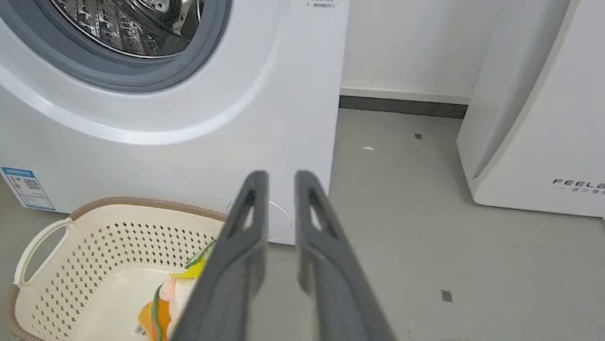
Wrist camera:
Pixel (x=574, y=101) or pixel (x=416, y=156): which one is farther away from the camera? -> pixel (x=416, y=156)
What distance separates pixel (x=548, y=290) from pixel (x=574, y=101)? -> approximately 31.6 centimeters
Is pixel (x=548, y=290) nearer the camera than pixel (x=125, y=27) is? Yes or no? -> yes
